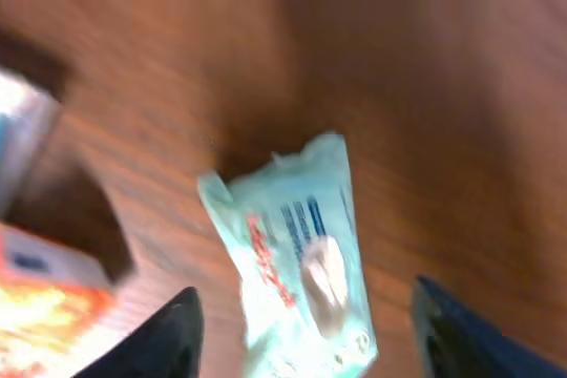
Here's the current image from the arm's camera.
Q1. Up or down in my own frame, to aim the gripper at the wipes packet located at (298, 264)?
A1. down

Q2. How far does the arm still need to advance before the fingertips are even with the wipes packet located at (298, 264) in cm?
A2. roughly 5.3 cm

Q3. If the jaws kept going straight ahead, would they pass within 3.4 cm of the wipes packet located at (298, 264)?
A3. yes

